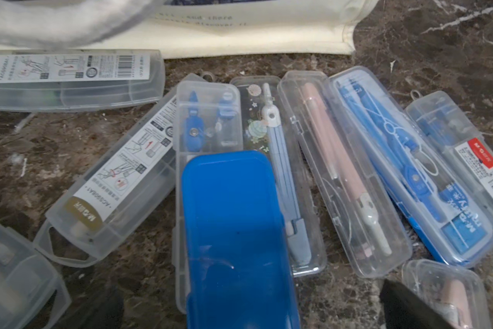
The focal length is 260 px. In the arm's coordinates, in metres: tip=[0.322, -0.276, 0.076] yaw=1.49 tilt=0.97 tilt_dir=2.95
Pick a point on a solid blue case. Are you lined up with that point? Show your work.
Solid blue case: at (236, 260)
Going straight down, the gripper lands at: (239, 297)
Offset right in the image ≈ -0.002 m
Offset up in the image ≈ 0.015 m
Image right, in the arm's axes = (cos(yaw), sin(yaw)) = (cos(1.49), sin(1.49)) = (0.081, 0.997)
Image up, in the arm's axes = (-sin(yaw), cos(yaw)) = (-0.997, 0.081)
Move = offset right × image right + offset up × image up = -0.002 × (0.081, 0.997) + 0.015 × (-0.997, 0.081) = (-0.015, -0.001) m
New position = tip + move = (0.322, -0.276) + (-0.015, -0.001) = (0.307, -0.277) m
Distance to move = √((-0.015)² + (-0.001)²) = 0.015 m
Lined up (within 0.02 m)? 0.015 < 0.02, so yes
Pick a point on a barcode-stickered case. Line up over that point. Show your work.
Barcode-stickered case: at (484, 173)
Going straight down, the gripper lands at: (239, 297)
Offset right in the image ≈ 0.184 m
Offset up in the image ≈ 0.076 m
Image right, in the arm's axes = (cos(yaw), sin(yaw)) = (cos(1.49), sin(1.49)) = (0.081, 0.997)
Image up, in the arm's axes = (-sin(yaw), cos(yaw)) = (-0.997, 0.081)
Move = offset right × image right + offset up × image up = 0.184 × (0.081, 0.997) + 0.076 × (-0.997, 0.081) = (-0.061, 0.190) m
New position = tip + move = (0.322, -0.276) + (-0.061, 0.190) = (0.261, -0.086) m
Distance to move = √((-0.061)² + 0.190²) = 0.200 m
Lined up already (within 0.02 m)? 0.200 ≥ 0.02, so no
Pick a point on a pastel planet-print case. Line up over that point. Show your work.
Pastel planet-print case: at (258, 127)
Going straight down, the gripper lands at: (239, 297)
Offset right in the image ≈ 0.014 m
Offset up in the image ≈ 0.101 m
Image right, in the arm's axes = (cos(yaw), sin(yaw)) = (cos(1.49), sin(1.49)) = (0.081, 0.997)
Image up, in the arm's axes = (-sin(yaw), cos(yaw)) = (-0.997, 0.081)
Move = offset right × image right + offset up × image up = 0.014 × (0.081, 0.997) + 0.101 × (-0.997, 0.081) = (-0.100, 0.022) m
New position = tip + move = (0.322, -0.276) + (-0.100, 0.022) = (0.222, -0.254) m
Distance to move = √((-0.100)² + 0.022²) = 0.102 m
Lined up already (within 0.02 m)? 0.102 ≥ 0.02, so no
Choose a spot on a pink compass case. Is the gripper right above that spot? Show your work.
Pink compass case: at (344, 176)
Going straight down, the gripper lands at: (239, 297)
Offset right in the image ≈ 0.072 m
Offset up in the image ≈ 0.067 m
Image right, in the arm's axes = (cos(yaw), sin(yaw)) = (cos(1.49), sin(1.49)) = (0.081, 0.997)
Image up, in the arm's axes = (-sin(yaw), cos(yaw)) = (-0.997, 0.081)
Move = offset right × image right + offset up × image up = 0.072 × (0.081, 0.997) + 0.067 × (-0.997, 0.081) = (-0.061, 0.077) m
New position = tip + move = (0.322, -0.276) + (-0.061, 0.077) = (0.261, -0.199) m
Distance to move = √((-0.061)² + 0.077²) = 0.098 m
Lined up (within 0.02 m)? 0.098 ≥ 0.02, so no
